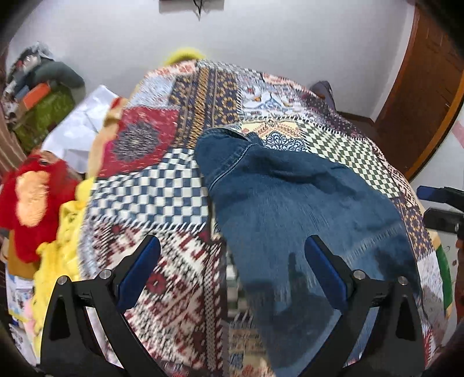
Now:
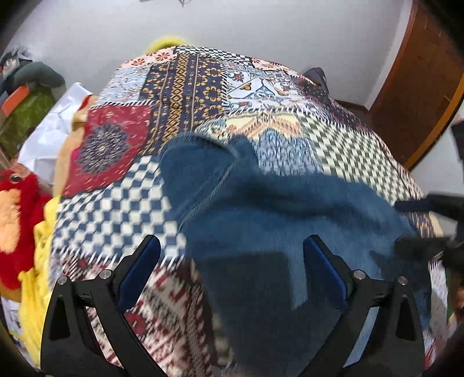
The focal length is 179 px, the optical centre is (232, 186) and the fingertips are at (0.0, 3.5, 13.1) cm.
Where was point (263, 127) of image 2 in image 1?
[270, 130]
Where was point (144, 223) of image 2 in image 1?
[175, 197]
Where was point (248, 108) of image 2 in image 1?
[258, 116]
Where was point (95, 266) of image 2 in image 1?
[128, 230]
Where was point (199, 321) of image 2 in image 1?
[215, 272]
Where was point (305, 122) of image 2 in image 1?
[304, 128]
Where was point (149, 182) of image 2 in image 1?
[181, 166]
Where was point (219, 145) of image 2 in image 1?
[239, 137]
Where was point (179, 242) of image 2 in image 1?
[203, 213]
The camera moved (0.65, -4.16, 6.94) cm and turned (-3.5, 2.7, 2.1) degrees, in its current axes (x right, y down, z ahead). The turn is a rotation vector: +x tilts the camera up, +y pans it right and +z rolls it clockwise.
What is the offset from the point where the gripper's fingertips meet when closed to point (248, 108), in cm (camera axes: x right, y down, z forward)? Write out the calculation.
Match in image 1: (258, 116)
Lens distortion: small
Corrected for the turn = (258, 116) rotated by (3.5, -2.7, -2.1) degrees = (247, 103)
Disparity in y = 103 - 108 = -5 px, too small to triangulate
Depth ≈ 28.9 cm
Right of the camera ≈ 2.9 cm
Down from the camera ≈ -13.7 cm
From the fingertips = (right, down, depth) - fingertips = (2.9, -13.7, 28.9) - (0.0, 3.5, 13.1) = (2.9, -17.2, 15.8) cm
If I closed now, would that point be between the fingertips? no
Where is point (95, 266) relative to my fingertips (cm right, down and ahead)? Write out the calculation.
Match in image 1: (128, 230)
Lens distortion: too large to triangulate
Depth ≈ 15.9 cm
Right of the camera ≈ -17.3 cm
Down from the camera ≈ 10.0 cm
From the fingertips = (right, down, depth) - fingertips = (-17.3, 10.0, 15.9) - (0.0, 3.5, 13.1) = (-17.3, 6.5, 2.8) cm
If I closed now, would that point be between the fingertips? no
